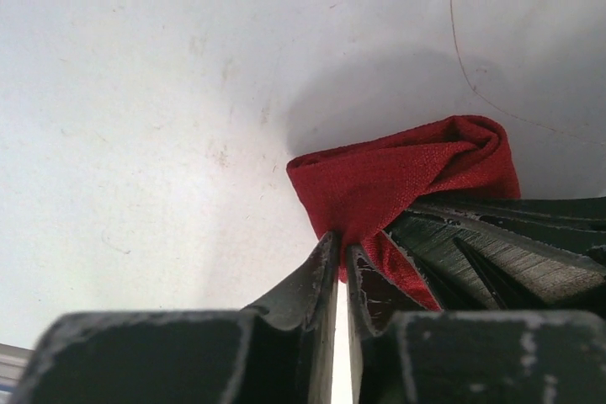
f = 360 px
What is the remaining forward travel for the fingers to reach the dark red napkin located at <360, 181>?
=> About 0.4 inches.
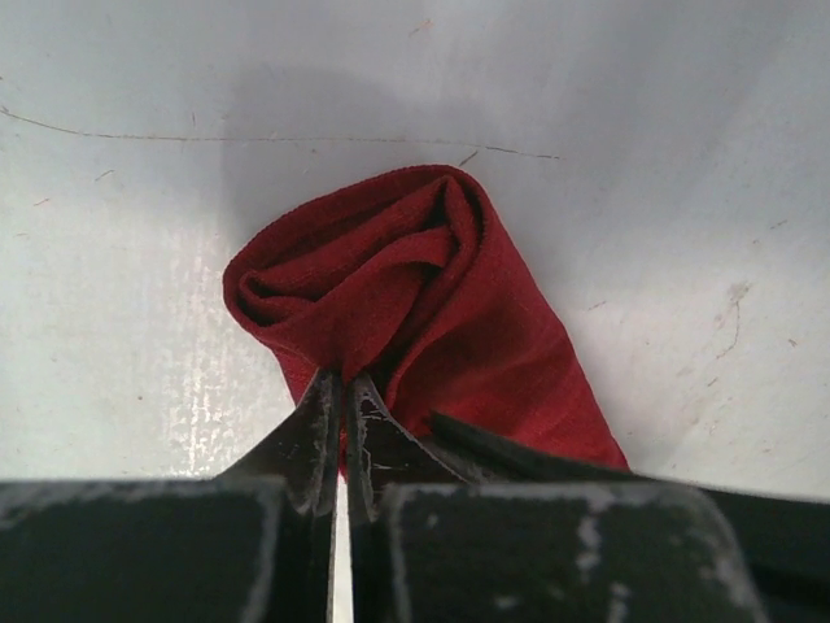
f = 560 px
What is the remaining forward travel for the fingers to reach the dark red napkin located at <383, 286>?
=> About 0.7 inches.
